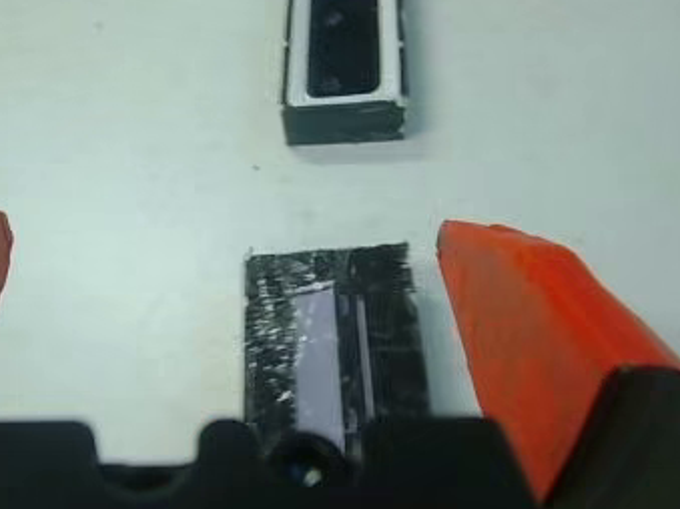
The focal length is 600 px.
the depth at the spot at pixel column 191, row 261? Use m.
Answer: 0.231
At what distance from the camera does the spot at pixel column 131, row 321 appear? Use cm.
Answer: 21.8
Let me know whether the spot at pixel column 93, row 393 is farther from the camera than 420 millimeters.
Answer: No
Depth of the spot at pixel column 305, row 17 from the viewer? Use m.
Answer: 0.266
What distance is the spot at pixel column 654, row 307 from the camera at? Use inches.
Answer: 8.4
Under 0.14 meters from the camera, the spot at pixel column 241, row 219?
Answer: No
